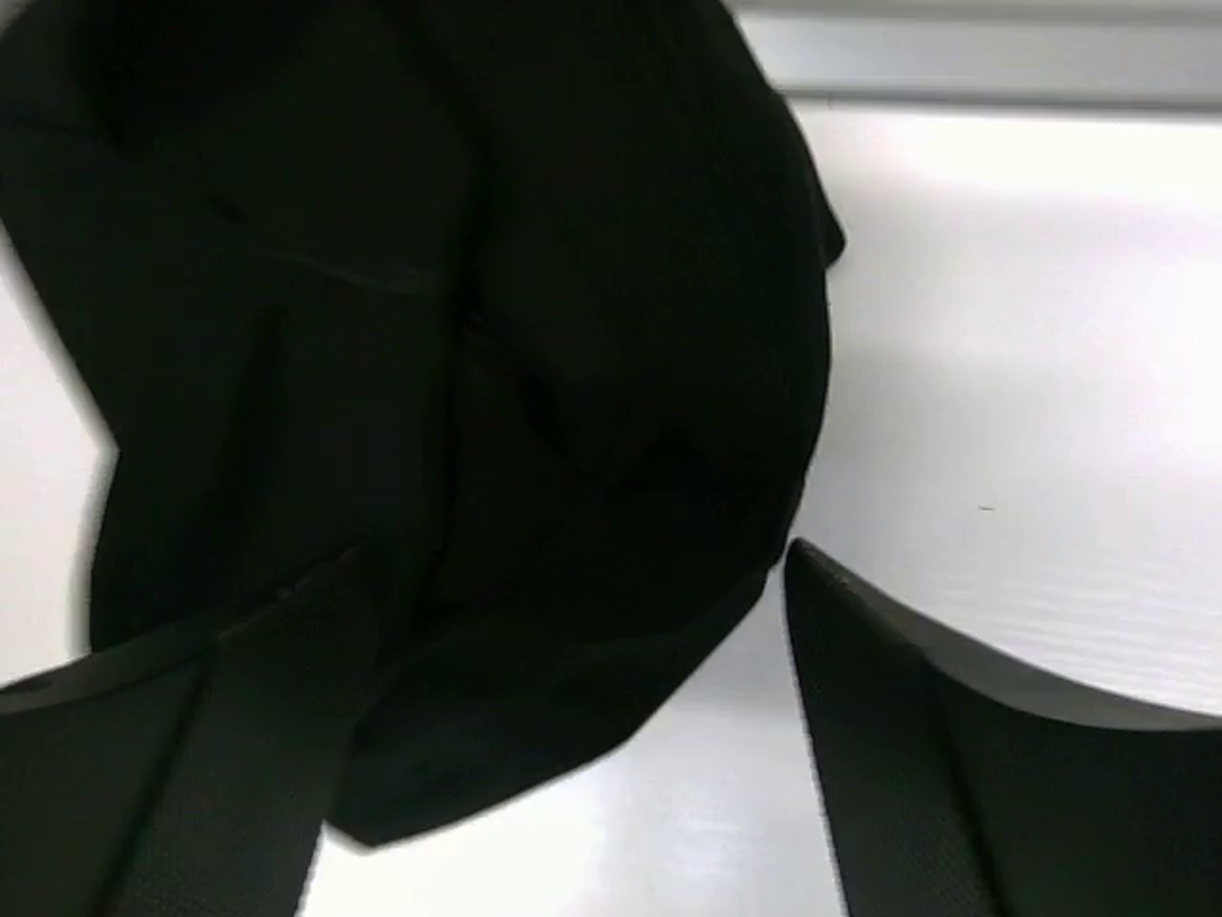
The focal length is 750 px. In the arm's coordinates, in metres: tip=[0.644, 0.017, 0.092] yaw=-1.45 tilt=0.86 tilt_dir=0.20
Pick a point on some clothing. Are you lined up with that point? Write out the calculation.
Clothing: pixel (478, 381)
Going straight down, the gripper lands at: (608, 518)
Offset right in the picture ~ -0.038 m
Offset up in the picture ~ 0.039 m
Picture right, in the arm's axes = (cos(yaw), sin(yaw)) = (cos(-1.45), sin(-1.45)) = (0.121, -0.993)
Picture up, in the arm's axes = (-sin(yaw), cos(yaw)) = (0.993, 0.121)
Move = offset right * picture right + offset up * picture up = -0.038 * (0.121, -0.993) + 0.039 * (0.993, 0.121) = (0.034, 0.042) m
Target = tip + move = (0.644, 0.017) + (0.034, 0.042) = (0.678, 0.059) m
Length of the move = sqrt(0.034**2 + 0.042**2) = 0.054 m
Lined up (within 0.02 m)? 0.054 >= 0.02, so no
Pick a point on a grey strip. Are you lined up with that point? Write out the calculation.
Grey strip: pixel (991, 58)
Going straight down, the gripper lands at: (608, 518)
Offset right in the picture ~ 0.100 m
Offset up in the picture ~ 0.123 m
Picture right, in the arm's axes = (cos(yaw), sin(yaw)) = (cos(-1.45), sin(-1.45)) = (0.121, -0.993)
Picture up, in the arm's axes = (-sin(yaw), cos(yaw)) = (0.993, 0.121)
Move = offset right * picture right + offset up * picture up = 0.100 * (0.121, -0.993) + 0.123 * (0.993, 0.121) = (0.134, -0.084) m
Target = tip + move = (0.644, 0.017) + (0.134, -0.084) = (0.778, -0.067) m
Length of the move = sqrt(0.134**2 + (-0.084)**2) = 0.158 m
Lined up (within 0.02 m)? 0.158 >= 0.02, so no
